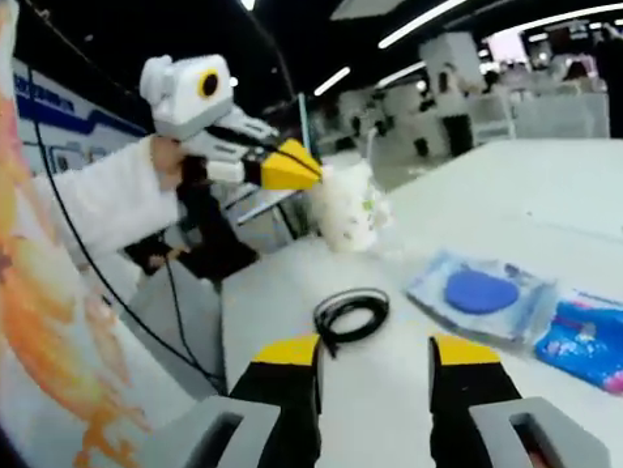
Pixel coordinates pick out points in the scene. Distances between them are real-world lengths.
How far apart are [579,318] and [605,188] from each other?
1.273ft

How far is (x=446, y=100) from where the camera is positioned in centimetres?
285.3

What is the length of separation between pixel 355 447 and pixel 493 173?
29.34 inches

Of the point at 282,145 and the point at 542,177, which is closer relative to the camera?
the point at 282,145

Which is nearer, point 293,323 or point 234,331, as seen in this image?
point 293,323

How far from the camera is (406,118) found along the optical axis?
4.03 metres

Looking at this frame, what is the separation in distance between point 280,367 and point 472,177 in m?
0.79

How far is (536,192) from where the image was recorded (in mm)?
441

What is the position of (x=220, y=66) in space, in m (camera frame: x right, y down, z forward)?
(-0.092, -0.149, 0.211)

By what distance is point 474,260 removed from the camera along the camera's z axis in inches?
13.99

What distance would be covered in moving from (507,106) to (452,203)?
8.004 feet

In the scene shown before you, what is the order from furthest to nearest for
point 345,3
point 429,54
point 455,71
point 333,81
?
point 333,81
point 429,54
point 455,71
point 345,3

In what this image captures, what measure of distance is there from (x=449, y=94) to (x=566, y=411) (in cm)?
354.6

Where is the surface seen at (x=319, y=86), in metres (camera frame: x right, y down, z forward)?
(0.049, -2.707, 4.629)

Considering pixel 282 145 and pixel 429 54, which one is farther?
pixel 429 54

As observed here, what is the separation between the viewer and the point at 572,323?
0.17m

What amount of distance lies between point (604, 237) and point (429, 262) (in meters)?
0.29

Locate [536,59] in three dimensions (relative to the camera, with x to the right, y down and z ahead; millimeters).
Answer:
(2642, -2162, 2026)

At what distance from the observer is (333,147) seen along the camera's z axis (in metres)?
4.82

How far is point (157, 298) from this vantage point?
1.557 ft

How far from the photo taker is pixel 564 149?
547 mm

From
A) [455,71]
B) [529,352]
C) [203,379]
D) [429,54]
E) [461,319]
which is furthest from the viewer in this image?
[429,54]

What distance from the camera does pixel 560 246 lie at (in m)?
0.28
